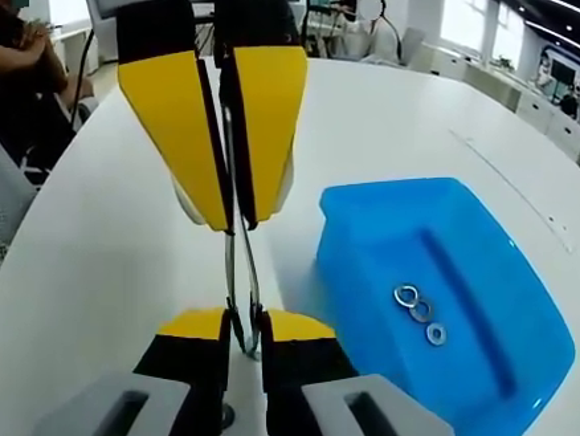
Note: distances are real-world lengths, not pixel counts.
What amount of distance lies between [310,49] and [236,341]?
2438mm

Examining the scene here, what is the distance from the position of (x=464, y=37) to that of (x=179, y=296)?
5.585 m

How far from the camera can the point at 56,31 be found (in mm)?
2302

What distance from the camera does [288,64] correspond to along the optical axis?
0.216ft

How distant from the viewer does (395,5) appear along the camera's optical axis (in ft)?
9.788

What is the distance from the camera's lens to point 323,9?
151.4 cm

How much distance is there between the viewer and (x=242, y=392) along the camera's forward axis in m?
0.119

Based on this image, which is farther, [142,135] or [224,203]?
[142,135]

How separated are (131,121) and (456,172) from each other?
0.424 m

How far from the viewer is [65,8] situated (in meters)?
2.280

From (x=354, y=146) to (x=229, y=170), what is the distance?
268 millimetres

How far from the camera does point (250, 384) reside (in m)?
0.122

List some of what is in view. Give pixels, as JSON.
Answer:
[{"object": "tweezers", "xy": [242, 284]}]

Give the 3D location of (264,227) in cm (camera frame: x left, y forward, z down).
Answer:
(1.9, 20.5, 0.7)

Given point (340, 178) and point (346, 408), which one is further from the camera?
point (340, 178)

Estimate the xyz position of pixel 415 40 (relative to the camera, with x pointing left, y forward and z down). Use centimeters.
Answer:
(-113.6, 186.7, -143.9)

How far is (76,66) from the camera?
2.546 meters

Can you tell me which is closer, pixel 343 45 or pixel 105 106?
pixel 105 106
